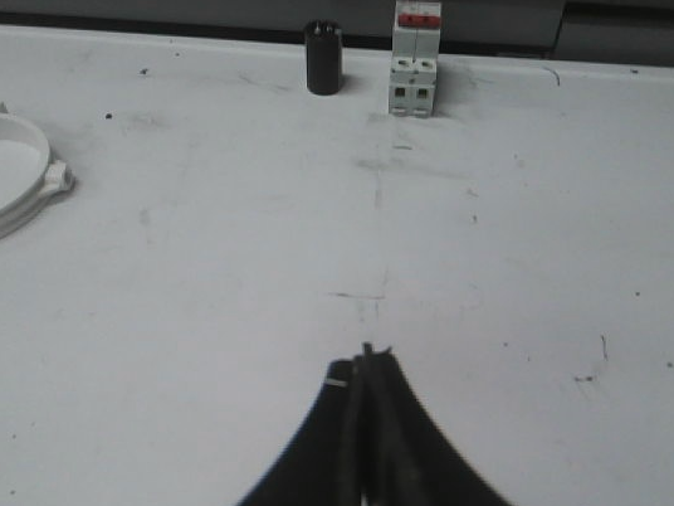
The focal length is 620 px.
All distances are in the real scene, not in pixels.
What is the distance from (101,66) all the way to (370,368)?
0.523 meters

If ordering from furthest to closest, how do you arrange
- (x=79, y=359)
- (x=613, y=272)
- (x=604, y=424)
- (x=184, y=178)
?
(x=184, y=178), (x=613, y=272), (x=79, y=359), (x=604, y=424)

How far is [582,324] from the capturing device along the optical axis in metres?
0.366

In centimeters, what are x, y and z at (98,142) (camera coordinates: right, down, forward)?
(-18.3, -8.5, 48.2)

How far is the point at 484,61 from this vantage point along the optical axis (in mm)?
552

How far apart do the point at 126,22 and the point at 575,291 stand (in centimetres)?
46.3

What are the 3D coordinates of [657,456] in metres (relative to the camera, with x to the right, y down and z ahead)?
(0.161, 0.102, 0.313)

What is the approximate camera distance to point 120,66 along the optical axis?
549mm

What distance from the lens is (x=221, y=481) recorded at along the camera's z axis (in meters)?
0.307

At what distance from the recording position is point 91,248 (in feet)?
1.347

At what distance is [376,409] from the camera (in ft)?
0.301

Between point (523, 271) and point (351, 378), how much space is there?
1.027 ft

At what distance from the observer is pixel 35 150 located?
1.560ft

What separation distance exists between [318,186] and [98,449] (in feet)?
0.733

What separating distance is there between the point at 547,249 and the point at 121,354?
0.271 metres

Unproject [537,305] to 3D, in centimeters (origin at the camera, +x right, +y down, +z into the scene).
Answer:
(12.2, 3.2, 37.5)

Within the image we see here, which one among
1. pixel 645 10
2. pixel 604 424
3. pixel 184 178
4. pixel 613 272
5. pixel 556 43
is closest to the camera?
pixel 604 424

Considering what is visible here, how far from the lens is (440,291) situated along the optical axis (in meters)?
0.384

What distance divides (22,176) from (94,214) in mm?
72

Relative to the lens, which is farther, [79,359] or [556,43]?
[556,43]

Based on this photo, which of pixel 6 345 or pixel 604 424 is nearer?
pixel 604 424

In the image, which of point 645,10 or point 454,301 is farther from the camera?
point 645,10

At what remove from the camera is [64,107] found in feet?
1.675
